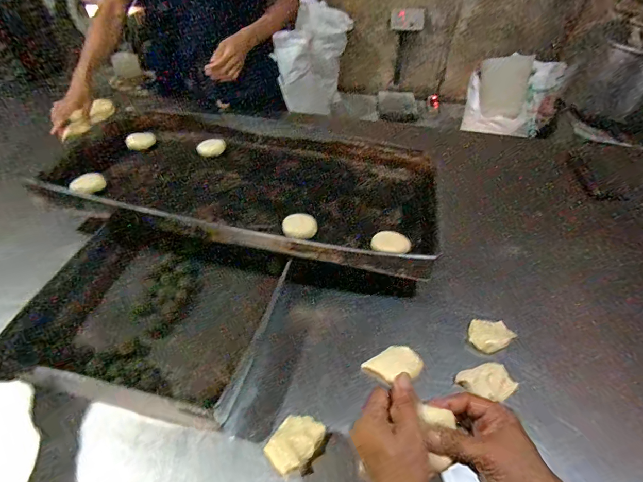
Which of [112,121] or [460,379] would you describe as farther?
[112,121]

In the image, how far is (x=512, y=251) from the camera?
2.026ft

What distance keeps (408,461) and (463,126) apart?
7.705ft

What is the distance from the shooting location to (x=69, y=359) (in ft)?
1.766

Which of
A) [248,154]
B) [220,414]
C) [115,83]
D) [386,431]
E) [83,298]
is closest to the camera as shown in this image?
[386,431]

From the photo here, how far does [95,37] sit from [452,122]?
1942 mm

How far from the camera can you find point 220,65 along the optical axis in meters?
1.018

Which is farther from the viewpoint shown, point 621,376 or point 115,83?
point 115,83

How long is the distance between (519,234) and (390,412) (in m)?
0.405

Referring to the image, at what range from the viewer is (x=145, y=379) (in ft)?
1.767

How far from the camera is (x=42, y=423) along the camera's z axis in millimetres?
512

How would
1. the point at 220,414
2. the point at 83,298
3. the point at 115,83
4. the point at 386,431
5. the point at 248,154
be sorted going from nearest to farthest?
the point at 386,431 < the point at 220,414 < the point at 83,298 < the point at 248,154 < the point at 115,83

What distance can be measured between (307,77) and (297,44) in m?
0.223

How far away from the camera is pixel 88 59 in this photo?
1087mm

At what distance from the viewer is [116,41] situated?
1.138 m

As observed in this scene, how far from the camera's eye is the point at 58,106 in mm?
1057

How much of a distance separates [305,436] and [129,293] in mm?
399

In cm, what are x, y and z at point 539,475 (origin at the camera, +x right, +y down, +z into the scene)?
(18.9, 20.4, 31.2)

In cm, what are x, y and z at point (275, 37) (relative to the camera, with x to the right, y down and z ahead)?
(-26.3, -116.1, 205.2)

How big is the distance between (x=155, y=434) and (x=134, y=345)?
0.486 feet

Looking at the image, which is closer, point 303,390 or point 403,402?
point 403,402

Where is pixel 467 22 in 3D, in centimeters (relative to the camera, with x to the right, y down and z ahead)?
(97.9, -146.6, 241.0)

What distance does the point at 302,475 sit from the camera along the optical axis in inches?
17.94
